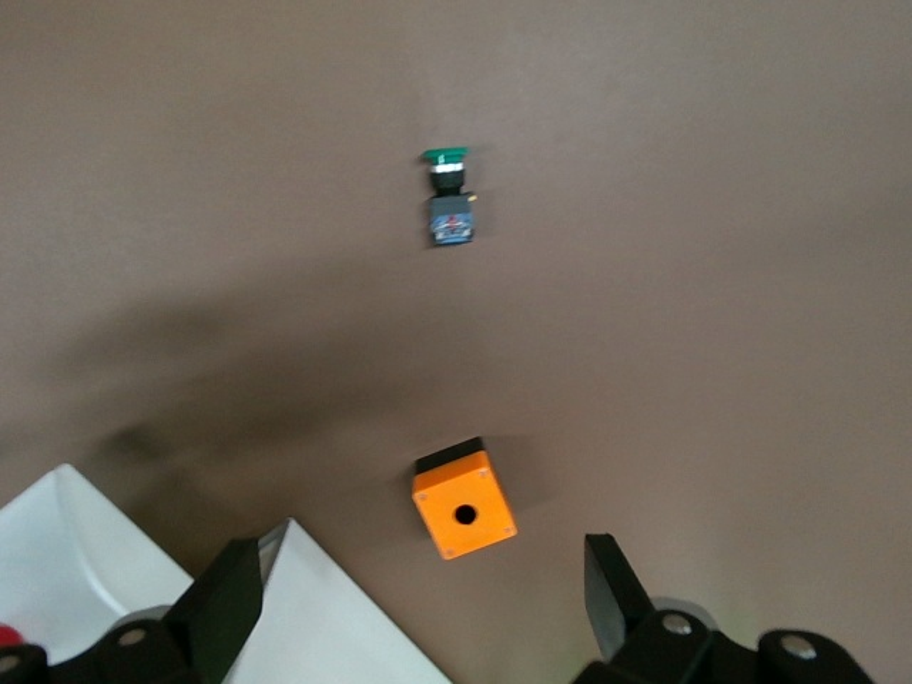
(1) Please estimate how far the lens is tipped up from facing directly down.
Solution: 16°
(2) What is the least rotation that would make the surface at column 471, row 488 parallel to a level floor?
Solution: 1°
